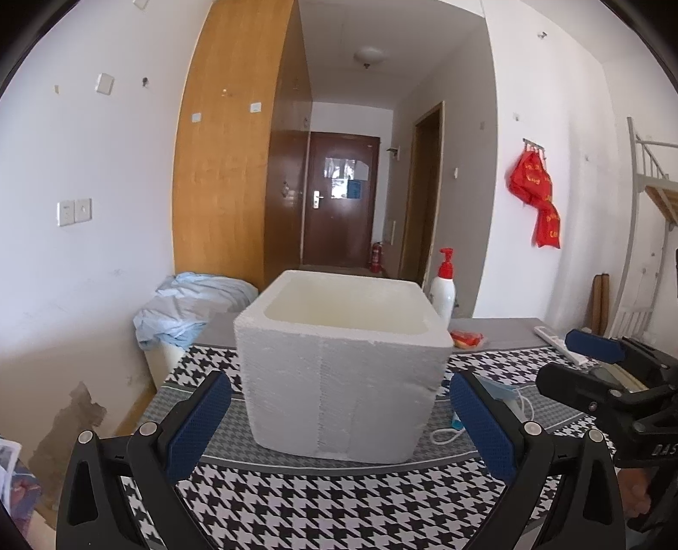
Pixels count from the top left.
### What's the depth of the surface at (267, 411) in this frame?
0.219 meters

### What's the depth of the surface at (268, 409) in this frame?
0.218 meters

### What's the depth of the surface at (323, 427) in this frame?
0.218 meters

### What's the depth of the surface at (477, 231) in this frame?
1.477 meters

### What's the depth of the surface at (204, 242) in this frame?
1.381 meters

